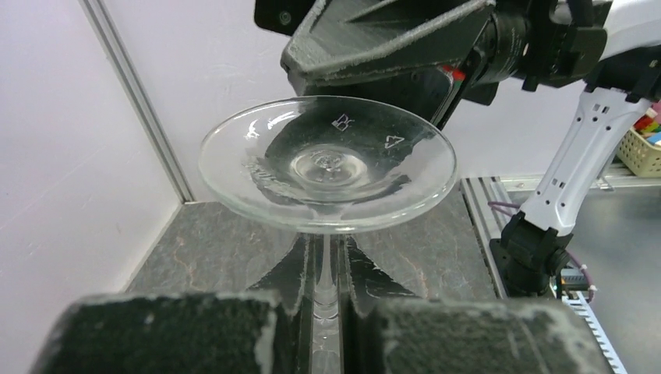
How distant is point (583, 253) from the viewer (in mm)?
612

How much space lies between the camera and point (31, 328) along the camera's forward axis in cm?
52.2

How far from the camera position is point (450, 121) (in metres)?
0.734

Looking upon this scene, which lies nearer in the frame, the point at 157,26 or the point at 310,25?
the point at 310,25

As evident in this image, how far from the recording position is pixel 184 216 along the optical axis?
840mm

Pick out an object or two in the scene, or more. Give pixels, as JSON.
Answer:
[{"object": "stem", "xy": [326, 266]}]

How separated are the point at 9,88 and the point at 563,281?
3.067 ft

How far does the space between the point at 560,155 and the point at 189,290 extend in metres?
0.669

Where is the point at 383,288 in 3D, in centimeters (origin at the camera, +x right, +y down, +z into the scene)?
(1.1, 2.3, 7.8)

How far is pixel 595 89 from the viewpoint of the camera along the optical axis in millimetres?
408

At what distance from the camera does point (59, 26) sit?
1.927ft

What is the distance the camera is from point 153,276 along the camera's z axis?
689mm

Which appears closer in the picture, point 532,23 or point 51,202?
point 532,23

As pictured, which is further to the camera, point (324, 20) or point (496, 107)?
point (496, 107)

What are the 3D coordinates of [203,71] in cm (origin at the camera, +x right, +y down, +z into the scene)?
(-28.1, -24.9, 71.3)

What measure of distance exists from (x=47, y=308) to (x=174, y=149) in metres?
0.422

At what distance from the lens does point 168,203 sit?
0.859 m

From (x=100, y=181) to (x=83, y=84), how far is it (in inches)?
7.35
